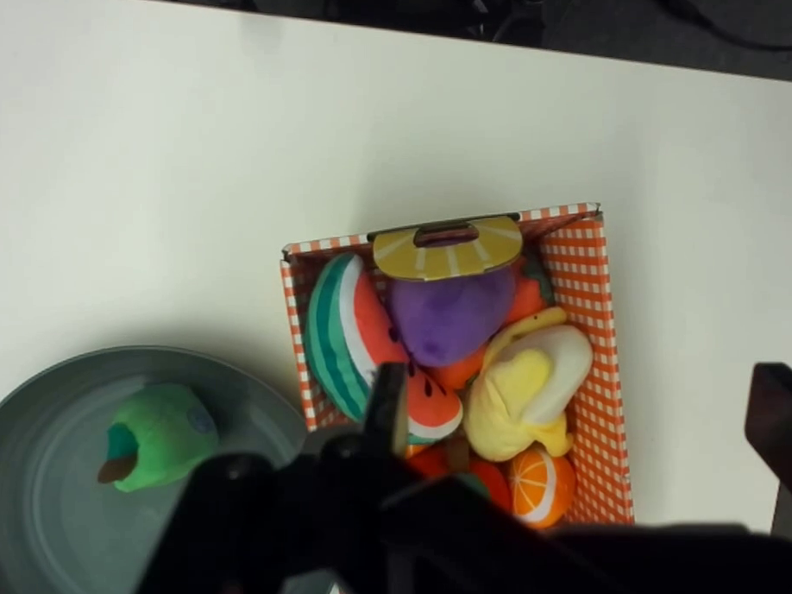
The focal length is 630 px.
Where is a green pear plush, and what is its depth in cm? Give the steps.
Location: (160, 435)
Endpoints: (98, 480), (200, 404)
Size in the image = √((200 - 98)² + (480 - 404)²) = 127 px
Physical size ≈ 7.9 cm
Distance = focal length · physical size / size in the image = 630 · 7.9 / 127 = 39.2 cm
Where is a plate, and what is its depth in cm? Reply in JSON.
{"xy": [57, 534], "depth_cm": 44.5}
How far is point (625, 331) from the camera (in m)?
0.472
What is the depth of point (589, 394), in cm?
39.9
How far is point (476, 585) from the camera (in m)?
0.080
